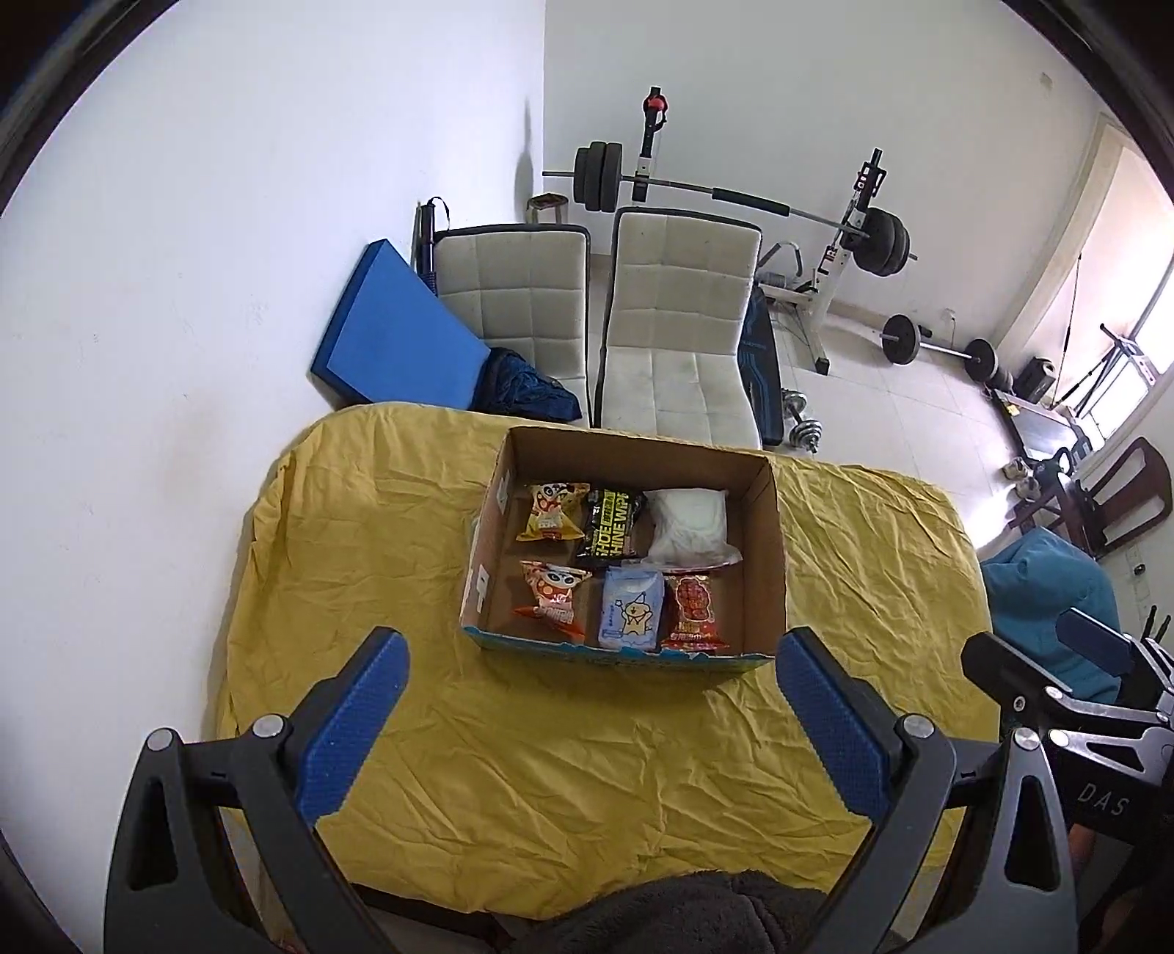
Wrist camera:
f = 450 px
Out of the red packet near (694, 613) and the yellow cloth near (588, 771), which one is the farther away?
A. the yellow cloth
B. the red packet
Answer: B
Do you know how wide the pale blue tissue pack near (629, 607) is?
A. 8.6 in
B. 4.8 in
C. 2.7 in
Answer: C
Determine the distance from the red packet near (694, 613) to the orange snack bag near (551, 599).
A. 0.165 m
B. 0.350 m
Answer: A
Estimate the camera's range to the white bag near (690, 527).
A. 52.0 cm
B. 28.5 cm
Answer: A
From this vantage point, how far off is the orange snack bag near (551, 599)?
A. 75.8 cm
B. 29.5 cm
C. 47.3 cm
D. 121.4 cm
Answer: C
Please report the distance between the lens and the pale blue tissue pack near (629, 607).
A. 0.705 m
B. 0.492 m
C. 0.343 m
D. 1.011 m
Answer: B
